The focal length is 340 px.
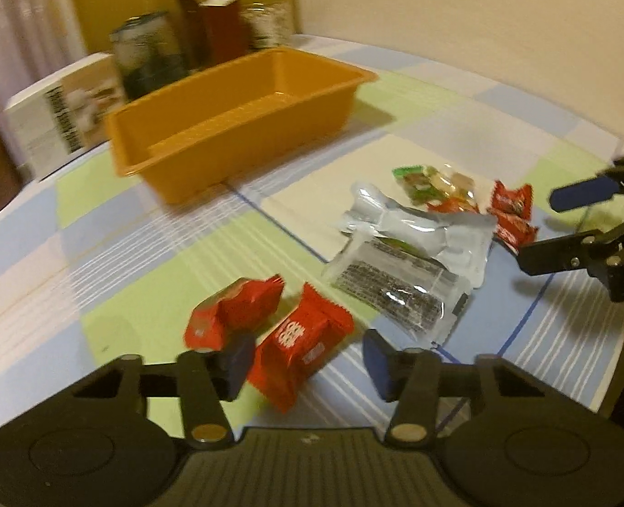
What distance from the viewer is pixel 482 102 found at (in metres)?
0.409

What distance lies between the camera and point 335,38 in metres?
0.685

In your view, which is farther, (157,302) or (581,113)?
(581,113)

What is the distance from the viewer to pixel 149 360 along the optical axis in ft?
0.654

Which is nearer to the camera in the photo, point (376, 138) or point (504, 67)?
point (376, 138)

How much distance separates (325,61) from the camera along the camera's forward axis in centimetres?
36.8

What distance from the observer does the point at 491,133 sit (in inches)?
13.76

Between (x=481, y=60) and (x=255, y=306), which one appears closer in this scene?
(x=255, y=306)

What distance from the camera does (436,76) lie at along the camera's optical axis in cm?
48.1

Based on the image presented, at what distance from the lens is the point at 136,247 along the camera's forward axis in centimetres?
27.5

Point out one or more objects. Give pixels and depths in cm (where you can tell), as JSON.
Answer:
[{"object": "red KitKat pack", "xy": [303, 345], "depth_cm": 17.1}, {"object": "silver pouch", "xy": [424, 232], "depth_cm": 22.5}, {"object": "empty orange tray", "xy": [172, 146]}, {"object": "dark seaweed pack", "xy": [397, 283], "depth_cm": 19.9}]

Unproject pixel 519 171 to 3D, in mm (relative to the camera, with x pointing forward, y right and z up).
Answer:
(296, 211, 84)

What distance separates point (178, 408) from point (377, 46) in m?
0.719

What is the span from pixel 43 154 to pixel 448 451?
22.43 inches

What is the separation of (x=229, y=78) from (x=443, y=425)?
0.462 m

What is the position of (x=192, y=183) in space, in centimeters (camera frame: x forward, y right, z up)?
(30.3, -11.2, 6.5)

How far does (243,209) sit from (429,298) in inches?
6.99

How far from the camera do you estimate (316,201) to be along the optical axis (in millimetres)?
291
